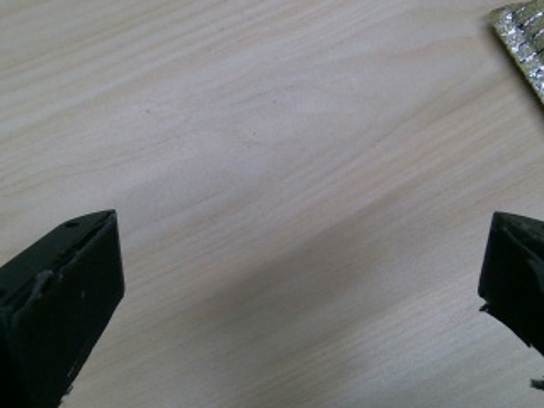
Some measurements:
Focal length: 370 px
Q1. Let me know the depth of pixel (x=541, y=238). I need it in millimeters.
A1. 73 mm.

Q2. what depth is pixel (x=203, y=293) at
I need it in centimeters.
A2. Around 13.9 cm.

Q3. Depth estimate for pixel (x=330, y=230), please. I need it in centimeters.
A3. I'd say 14.3 cm.

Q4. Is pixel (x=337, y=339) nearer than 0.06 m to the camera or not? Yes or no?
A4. No.

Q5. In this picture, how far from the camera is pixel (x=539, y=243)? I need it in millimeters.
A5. 73 mm.

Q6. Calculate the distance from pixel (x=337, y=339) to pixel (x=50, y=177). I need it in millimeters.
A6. I'd say 130 mm.

